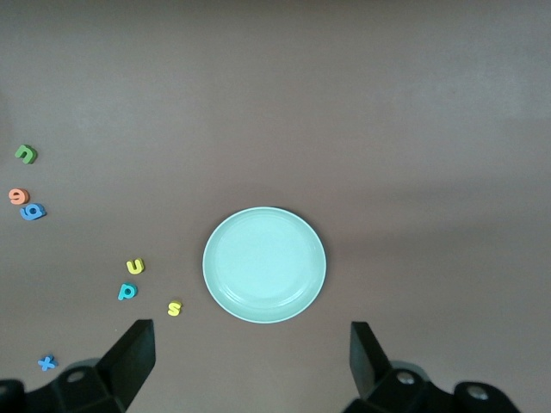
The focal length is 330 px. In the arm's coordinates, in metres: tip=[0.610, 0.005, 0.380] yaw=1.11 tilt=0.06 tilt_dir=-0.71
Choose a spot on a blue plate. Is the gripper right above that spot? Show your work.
Blue plate: at (264, 255)
Spot straight below the gripper: (271, 207)
Gap right in the picture: about -0.014 m
Gap up in the picture: about -0.085 m
Picture right, in the arm's axes = (cos(yaw), sin(yaw)) = (cos(1.11), sin(1.11)) = (0.445, 0.896)
Picture up, in the arm's axes = (-sin(yaw), cos(yaw)) = (-0.896, 0.445)
Move = gap right * picture right + gap up * picture up = -0.014 * (0.445, 0.896) + (-0.085) * (-0.896, 0.445) = (0.070, -0.050) m
Goal = tip + move = (0.610, 0.005) + (0.070, -0.050) = (0.680, -0.045) m
Length of the move = sqrt(0.070^2 + (-0.050)^2) = 0.086 m
Lined up (within 0.02 m)? 0.086 >= 0.02, so no
